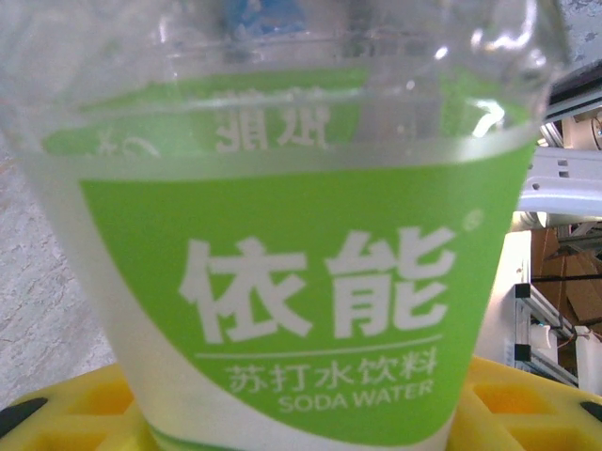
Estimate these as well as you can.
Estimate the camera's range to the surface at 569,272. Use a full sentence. The surface at 569,272 lies at roughly 202 cm from the camera.
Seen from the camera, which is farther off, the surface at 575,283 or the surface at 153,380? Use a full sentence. Of the surface at 575,283 and the surface at 153,380, the one with the larger depth is the surface at 575,283.
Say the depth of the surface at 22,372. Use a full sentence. Looking through the camera, the surface at 22,372 is about 21 cm away.
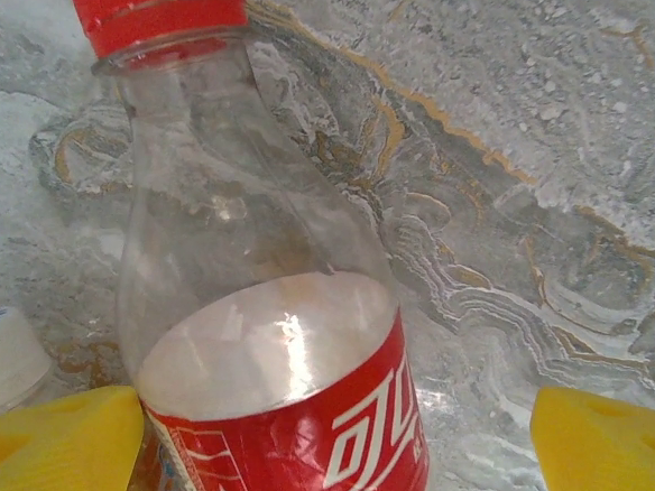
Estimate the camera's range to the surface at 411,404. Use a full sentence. The surface at 411,404 lies at roughly 10 cm from the camera.
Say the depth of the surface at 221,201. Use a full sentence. Looking through the camera, the surface at 221,201 is about 12 cm away.
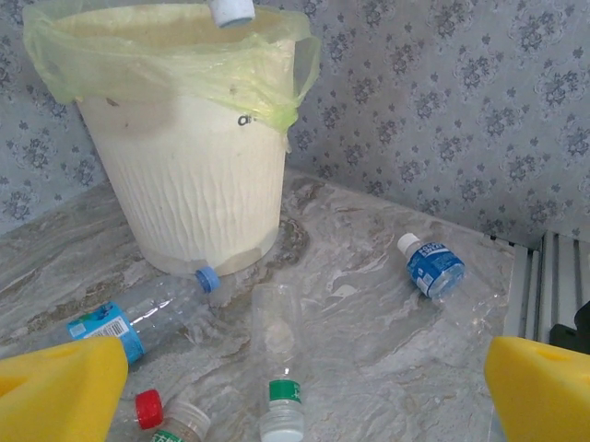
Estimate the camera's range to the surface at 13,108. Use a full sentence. The surface at 13,108 lies at roughly 51 cm from the camera.
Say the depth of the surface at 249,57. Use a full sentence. Looking through the camera, the surface at 249,57 is about 32 cm away.
